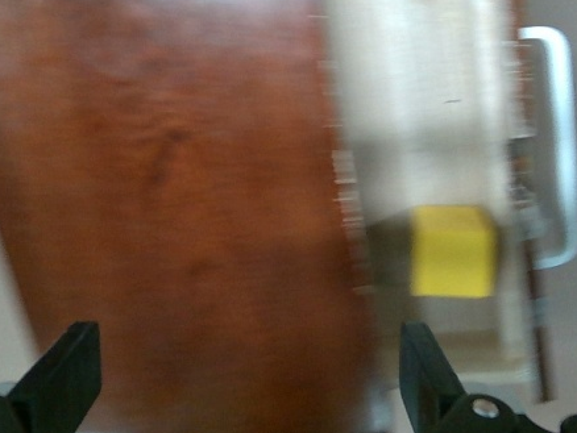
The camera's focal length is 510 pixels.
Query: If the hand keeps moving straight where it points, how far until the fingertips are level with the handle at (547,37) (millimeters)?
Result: Around 299 mm to go.
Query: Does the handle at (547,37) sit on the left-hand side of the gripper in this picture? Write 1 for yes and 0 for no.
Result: 0
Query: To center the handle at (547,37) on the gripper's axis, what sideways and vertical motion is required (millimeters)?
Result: The gripper should go 244 mm to the right and 129 mm up.
